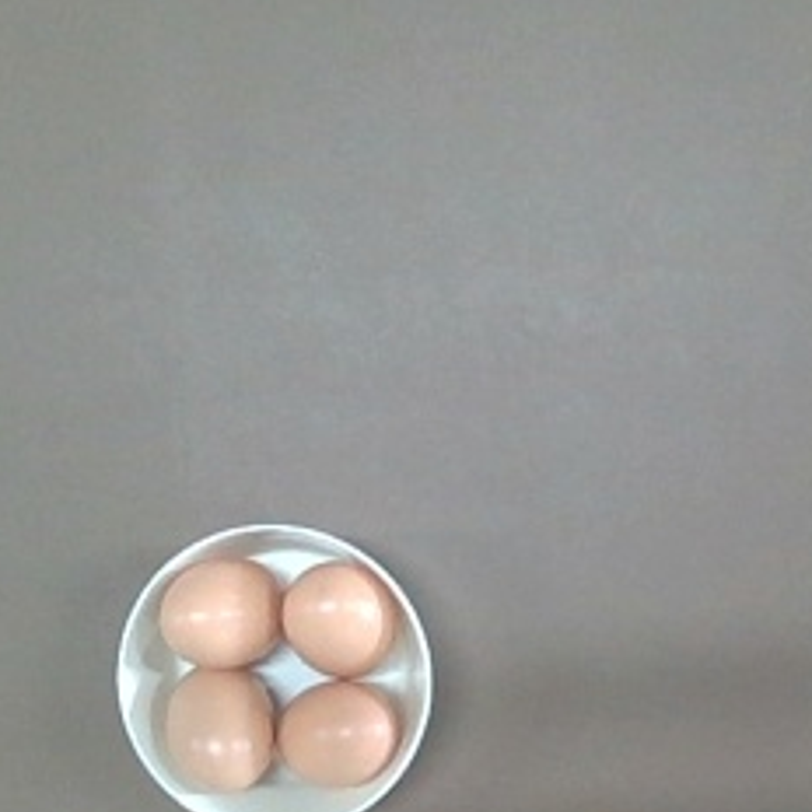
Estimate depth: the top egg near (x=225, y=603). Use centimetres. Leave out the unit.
50
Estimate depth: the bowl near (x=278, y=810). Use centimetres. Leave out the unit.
52
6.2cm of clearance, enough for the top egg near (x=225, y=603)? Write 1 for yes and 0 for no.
1
